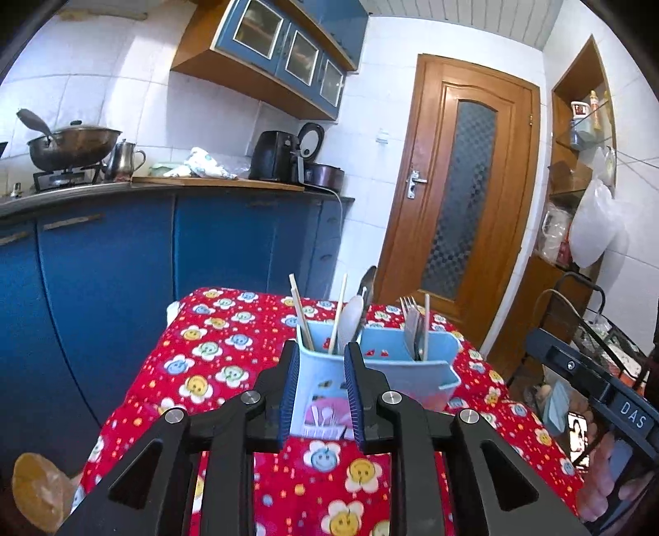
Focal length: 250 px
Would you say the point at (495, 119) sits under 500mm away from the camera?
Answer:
no
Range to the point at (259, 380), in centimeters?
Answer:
The camera is 8.6cm from the point at (259, 380).
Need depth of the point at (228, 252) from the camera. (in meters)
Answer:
I'd estimate 0.806m.
